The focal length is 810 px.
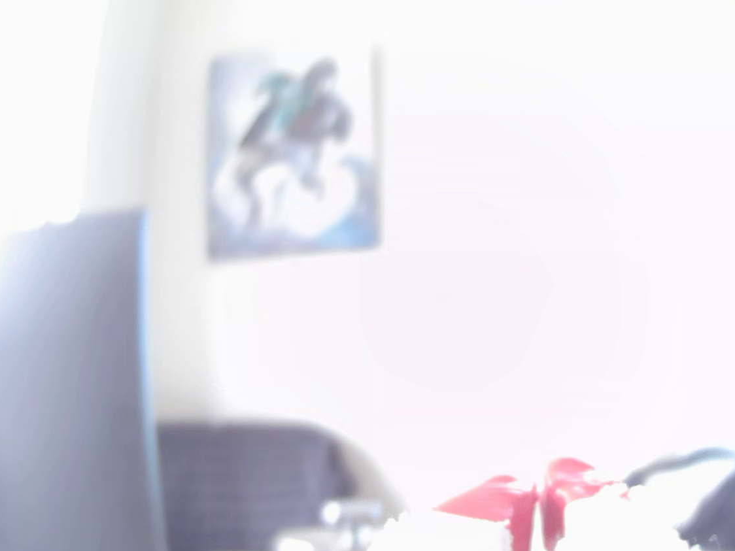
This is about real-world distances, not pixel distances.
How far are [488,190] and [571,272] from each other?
158 mm

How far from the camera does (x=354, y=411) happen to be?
1.033m

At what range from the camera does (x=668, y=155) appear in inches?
41.77

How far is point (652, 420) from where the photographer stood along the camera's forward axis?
38.67 inches

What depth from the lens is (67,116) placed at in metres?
1.001

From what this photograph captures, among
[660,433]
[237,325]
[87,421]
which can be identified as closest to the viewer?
[87,421]

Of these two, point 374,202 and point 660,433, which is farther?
point 374,202

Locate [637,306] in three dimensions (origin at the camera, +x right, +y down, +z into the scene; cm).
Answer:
(35.2, 4.0, 101.8)

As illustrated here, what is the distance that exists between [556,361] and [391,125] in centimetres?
39.7

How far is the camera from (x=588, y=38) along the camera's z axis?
1.117 meters

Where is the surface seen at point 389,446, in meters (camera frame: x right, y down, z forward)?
(0.026, 0.218, 1.018)

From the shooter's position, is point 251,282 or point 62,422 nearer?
point 62,422

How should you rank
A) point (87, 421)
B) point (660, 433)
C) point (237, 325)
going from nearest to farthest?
point (87, 421) → point (660, 433) → point (237, 325)

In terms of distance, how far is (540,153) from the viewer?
108.2 centimetres

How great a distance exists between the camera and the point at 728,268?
1.013 metres

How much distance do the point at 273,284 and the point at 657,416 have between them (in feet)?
1.762

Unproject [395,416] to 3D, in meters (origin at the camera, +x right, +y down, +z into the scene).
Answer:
(0.034, 0.180, 1.026)

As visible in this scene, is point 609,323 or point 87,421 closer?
point 87,421

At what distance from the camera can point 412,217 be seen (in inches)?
42.58

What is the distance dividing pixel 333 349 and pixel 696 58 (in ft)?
2.235

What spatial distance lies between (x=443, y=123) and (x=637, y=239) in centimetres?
31.0

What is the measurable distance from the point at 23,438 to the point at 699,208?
900mm

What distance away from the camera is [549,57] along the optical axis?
1.116 metres
